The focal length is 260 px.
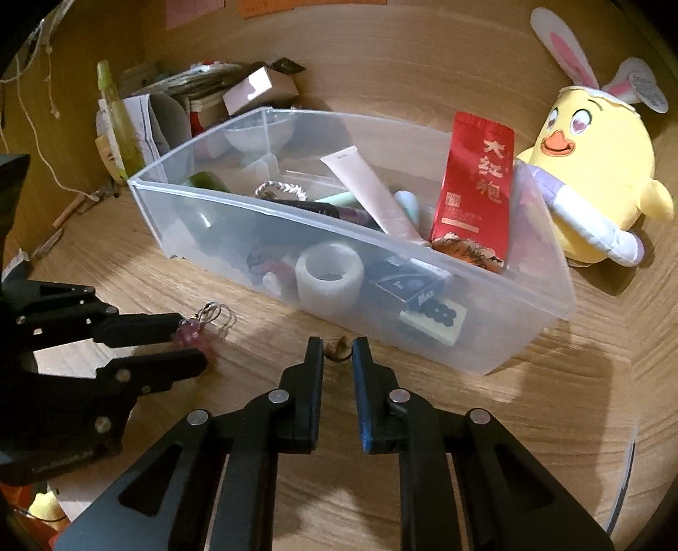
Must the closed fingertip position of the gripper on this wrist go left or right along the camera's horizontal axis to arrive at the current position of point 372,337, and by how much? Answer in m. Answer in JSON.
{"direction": "right", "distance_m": 0.020}

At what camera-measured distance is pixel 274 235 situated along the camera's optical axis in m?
0.110

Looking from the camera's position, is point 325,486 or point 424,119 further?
point 424,119

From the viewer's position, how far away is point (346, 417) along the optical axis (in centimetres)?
11.6

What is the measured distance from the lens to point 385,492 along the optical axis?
3.52 inches

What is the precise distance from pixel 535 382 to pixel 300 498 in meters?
0.147

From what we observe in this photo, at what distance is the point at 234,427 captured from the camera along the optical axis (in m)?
0.068

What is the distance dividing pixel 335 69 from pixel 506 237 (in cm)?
28.6

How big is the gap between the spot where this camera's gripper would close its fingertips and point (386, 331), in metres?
0.028

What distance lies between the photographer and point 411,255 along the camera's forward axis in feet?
0.275

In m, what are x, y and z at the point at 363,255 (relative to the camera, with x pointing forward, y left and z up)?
(0.095, -0.010, 0.009)

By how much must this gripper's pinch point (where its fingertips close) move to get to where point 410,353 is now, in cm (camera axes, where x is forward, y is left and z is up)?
(0.9, -4.1, -0.4)

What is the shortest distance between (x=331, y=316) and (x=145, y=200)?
0.150m

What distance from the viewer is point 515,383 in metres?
0.119

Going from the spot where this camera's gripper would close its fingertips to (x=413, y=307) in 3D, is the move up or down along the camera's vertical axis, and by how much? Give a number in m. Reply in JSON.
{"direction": "up", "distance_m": 0.026}

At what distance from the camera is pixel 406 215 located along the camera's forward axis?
0.589ft

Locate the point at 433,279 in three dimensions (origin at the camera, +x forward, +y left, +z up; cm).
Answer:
(8.8, -3.5, 0.0)

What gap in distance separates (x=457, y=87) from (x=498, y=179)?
0.162 m

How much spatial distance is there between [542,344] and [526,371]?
0.093 feet

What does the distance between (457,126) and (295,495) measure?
26.3 centimetres

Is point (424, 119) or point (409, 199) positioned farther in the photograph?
point (424, 119)

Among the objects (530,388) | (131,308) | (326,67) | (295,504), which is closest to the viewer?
(295,504)

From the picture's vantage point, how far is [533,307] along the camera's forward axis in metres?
0.072

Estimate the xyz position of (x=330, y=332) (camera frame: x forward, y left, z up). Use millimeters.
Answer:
(147, 2, -30)

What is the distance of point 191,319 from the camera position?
14.9 cm

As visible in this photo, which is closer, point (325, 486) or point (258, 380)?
point (325, 486)

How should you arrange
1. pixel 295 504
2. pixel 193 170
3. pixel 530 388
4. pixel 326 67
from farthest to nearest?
1. pixel 326 67
2. pixel 193 170
3. pixel 530 388
4. pixel 295 504
